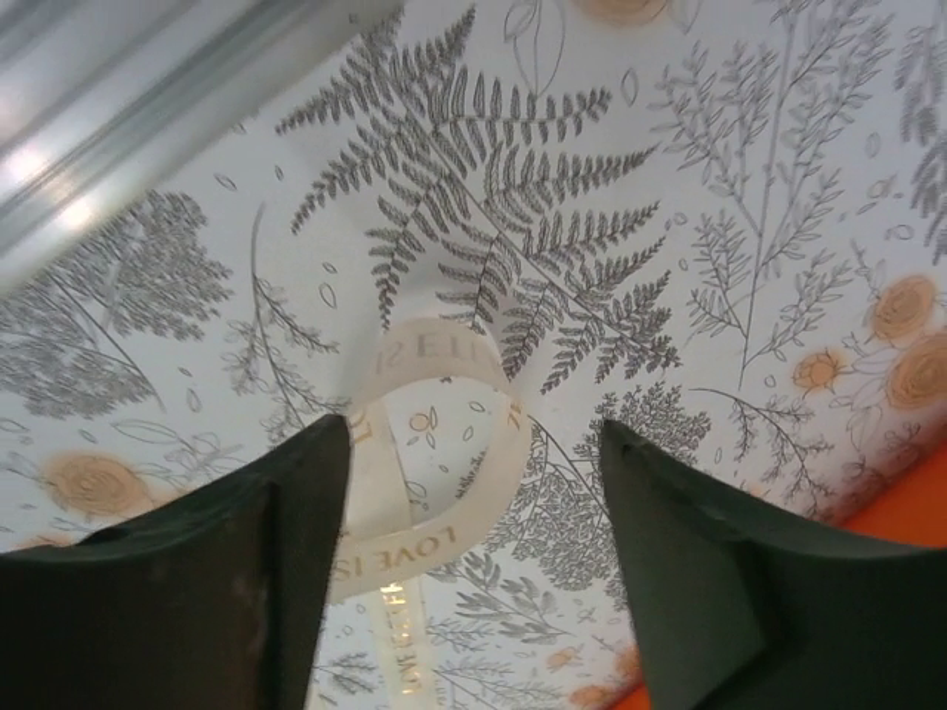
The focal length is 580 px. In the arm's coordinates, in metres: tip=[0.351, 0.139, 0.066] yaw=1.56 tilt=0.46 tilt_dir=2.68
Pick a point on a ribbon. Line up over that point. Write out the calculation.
Ribbon: at (431, 351)
Going straight down, the gripper lands at: (452, 375)
Offset right in the image ≈ -0.006 m
Offset up in the image ≈ 0.005 m
Image right, in the arm's axes = (cos(yaw), sin(yaw)) = (cos(1.56), sin(1.56)) = (0.011, 1.000)
Image up, in the arm's axes = (-sin(yaw), cos(yaw)) = (-1.000, 0.011)
Move = offset right * image right + offset up * image up = -0.006 * (0.011, 1.000) + 0.005 * (-1.000, 0.011) = (-0.005, -0.006) m
New position = tip + move = (0.351, 0.139) + (-0.005, -0.006) = (0.346, 0.133) m
Length of the move = sqrt((-0.005)^2 + (-0.006)^2) = 0.008 m
Lined up before moving (within 0.02 m)? 0.008 < 0.02, so yes
